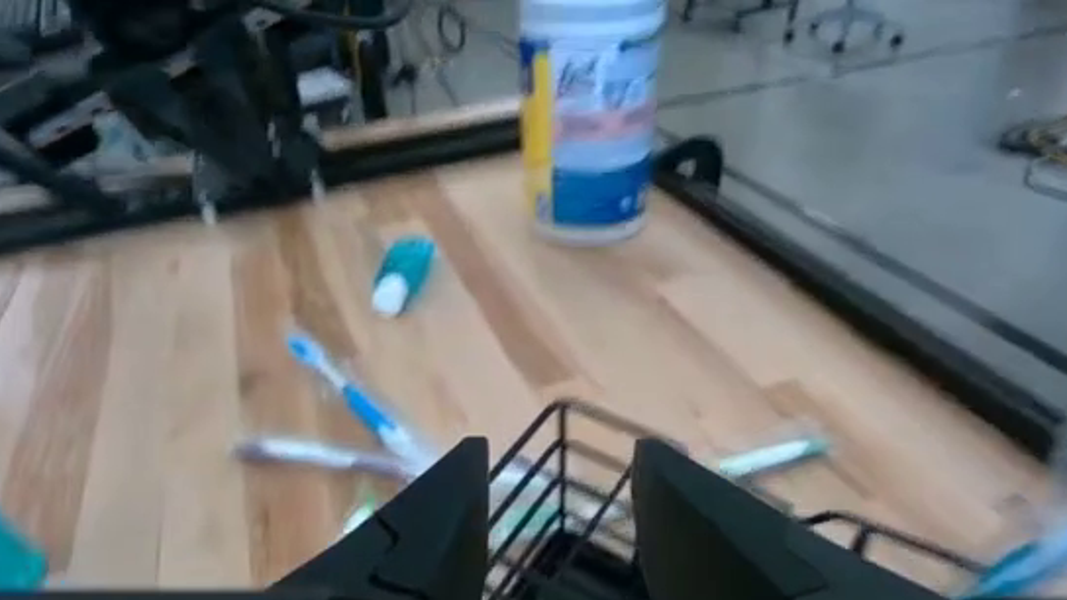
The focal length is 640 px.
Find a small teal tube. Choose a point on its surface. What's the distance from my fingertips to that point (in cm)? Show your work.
Where the fingertips would meet: pixel (562, 464), depth ≈ 10.9 cm
Small teal tube: pixel (403, 273), depth ≈ 49.4 cm
Forward = object depth − fingertip depth = 49.4 − 10.9 = 38.5 cm
Right of the fingertips ≈ -8.6 cm
Down from the fingertips ≈ -8.2 cm
Straight-line distance = √(forward² + right² + down²) = √(38.5² + (-8.6)² + (-8.2)²) = 40.3 cm
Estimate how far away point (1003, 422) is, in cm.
35.2
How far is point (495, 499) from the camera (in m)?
0.338
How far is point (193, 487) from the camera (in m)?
0.356
